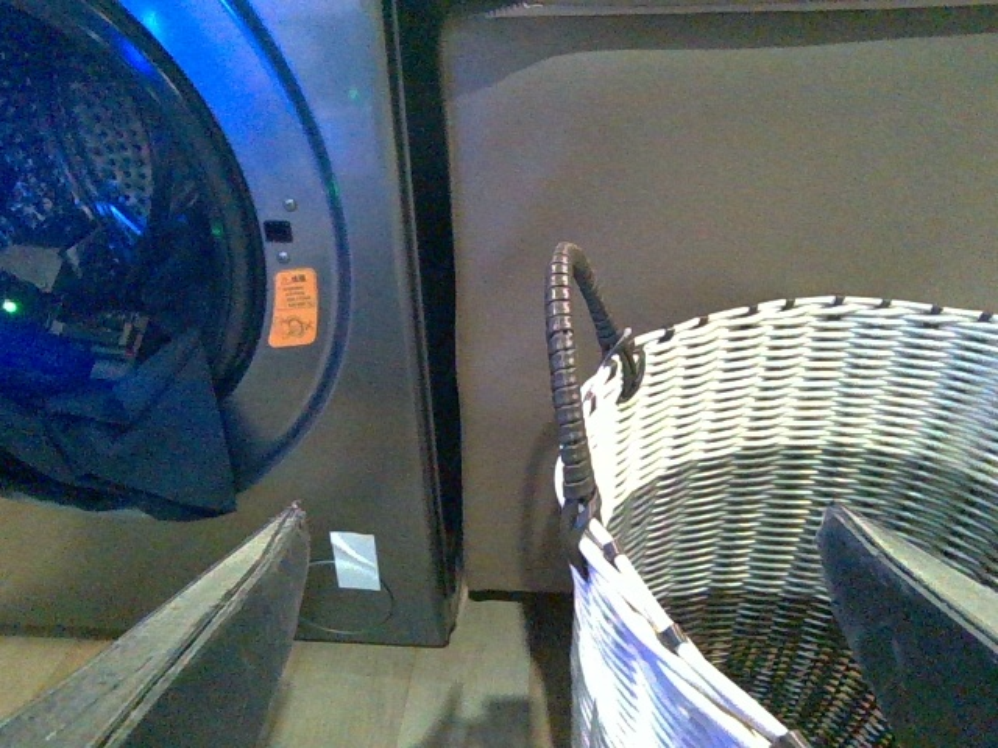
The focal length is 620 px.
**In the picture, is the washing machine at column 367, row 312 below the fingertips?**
No

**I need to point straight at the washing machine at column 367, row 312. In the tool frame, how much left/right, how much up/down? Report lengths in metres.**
0.105 m to the left / 0.112 m down

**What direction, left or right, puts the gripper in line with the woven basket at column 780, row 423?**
Right

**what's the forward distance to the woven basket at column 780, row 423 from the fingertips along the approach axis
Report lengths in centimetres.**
31.3 cm

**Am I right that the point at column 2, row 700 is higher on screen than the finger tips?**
No

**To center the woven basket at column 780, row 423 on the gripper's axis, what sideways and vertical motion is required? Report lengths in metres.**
0.202 m to the right / 0.190 m down

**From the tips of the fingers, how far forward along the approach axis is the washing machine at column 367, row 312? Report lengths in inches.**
13.4 in

